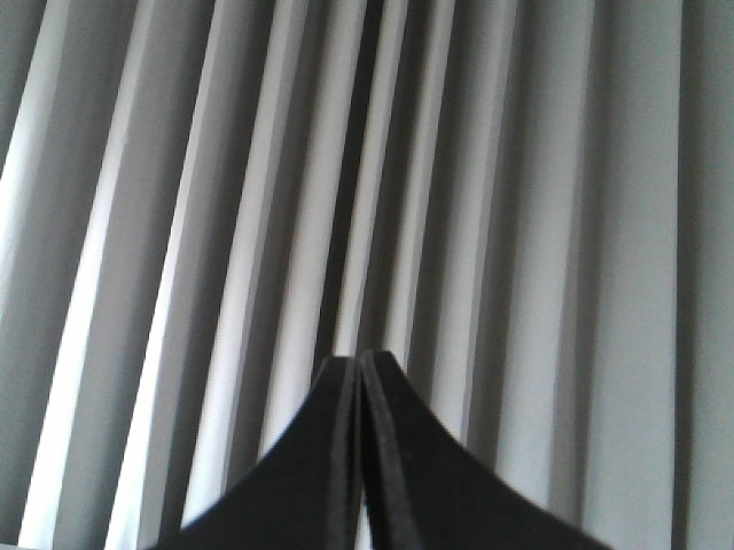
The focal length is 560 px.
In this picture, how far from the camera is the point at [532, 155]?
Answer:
83.6 centimetres.
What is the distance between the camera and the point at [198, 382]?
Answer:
81.9 centimetres.
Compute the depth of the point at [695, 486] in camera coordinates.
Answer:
76.8 centimetres.
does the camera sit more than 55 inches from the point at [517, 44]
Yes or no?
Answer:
No.
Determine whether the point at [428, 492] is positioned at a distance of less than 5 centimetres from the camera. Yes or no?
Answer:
No.
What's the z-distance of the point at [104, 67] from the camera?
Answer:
90.1 centimetres.
